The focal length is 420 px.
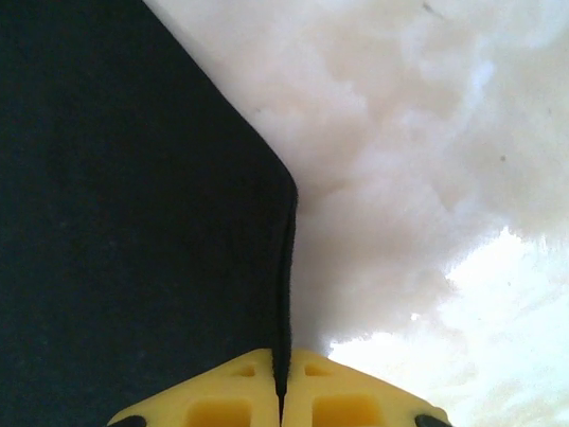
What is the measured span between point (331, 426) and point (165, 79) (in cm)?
9.3

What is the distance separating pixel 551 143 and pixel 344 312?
0.230ft

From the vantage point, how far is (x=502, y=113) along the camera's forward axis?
107 millimetres

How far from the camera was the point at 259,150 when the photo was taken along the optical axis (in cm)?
11.4

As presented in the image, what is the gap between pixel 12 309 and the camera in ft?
0.427

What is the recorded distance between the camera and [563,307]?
0.375ft

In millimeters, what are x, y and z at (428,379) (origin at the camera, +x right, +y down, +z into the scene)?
(42, 48, 121)

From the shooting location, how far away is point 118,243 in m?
0.123

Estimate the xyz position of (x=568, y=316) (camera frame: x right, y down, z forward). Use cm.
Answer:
(7.8, 2.8, 11.5)

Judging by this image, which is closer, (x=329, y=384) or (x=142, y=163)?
(x=329, y=384)

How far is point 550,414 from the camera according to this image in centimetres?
12.0

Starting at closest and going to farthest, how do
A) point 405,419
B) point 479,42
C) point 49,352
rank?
point 405,419 → point 479,42 → point 49,352

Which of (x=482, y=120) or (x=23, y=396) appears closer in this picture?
(x=482, y=120)

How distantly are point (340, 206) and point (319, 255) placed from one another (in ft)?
0.050

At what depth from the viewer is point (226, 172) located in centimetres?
11.6

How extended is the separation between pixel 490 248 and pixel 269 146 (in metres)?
0.066

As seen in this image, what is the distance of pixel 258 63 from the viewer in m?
0.110

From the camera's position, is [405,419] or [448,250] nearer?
[405,419]

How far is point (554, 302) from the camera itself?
0.114 meters

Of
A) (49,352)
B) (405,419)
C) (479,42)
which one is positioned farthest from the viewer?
(49,352)

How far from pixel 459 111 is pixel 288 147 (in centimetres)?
4.5

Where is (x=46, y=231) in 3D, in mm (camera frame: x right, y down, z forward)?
(-73, 5, 124)

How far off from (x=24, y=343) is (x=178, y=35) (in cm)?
10.8
